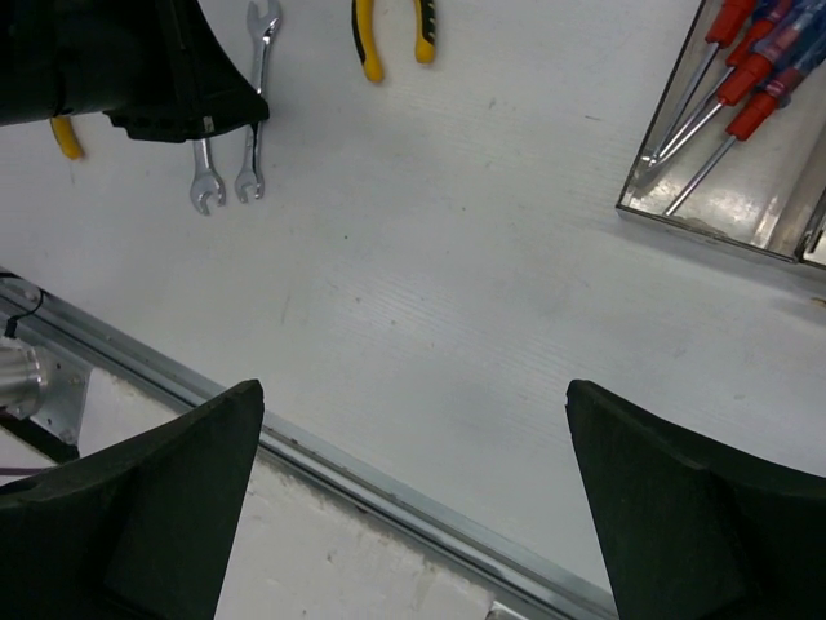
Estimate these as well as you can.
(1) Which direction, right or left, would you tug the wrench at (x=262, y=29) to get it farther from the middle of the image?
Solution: left
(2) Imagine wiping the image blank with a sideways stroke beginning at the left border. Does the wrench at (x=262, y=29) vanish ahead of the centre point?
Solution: yes
